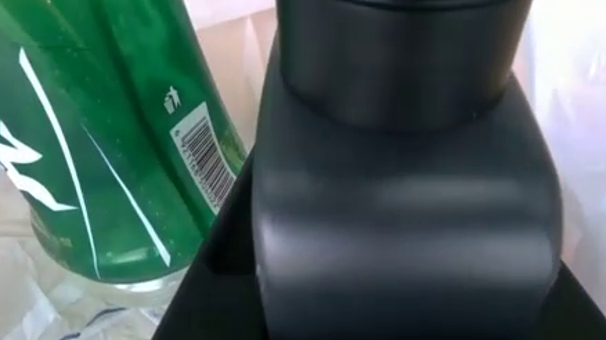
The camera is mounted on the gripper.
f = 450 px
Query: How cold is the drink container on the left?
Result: I can't tell its temperature from a photo.
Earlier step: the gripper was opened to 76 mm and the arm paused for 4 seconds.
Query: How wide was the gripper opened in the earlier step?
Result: 76 mm
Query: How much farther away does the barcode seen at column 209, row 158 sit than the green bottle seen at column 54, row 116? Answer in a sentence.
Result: The depth of the barcode seen at column 209, row 158 exceeds that of the green bottle seen at column 54, row 116 by 36mm.
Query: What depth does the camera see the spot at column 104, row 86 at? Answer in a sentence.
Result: From where the picture was taken, the spot at column 104, row 86 is about 107mm away.
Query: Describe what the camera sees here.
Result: A smooth black object, probably part of the gripper, fills much of the middle and right of the view. To its left is a green bottle or can with white markings and a printed barcode. Pale, crinkled plastic lies around them.
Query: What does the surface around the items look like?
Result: It looks pale and is covered with crinkled, see-through plastic.
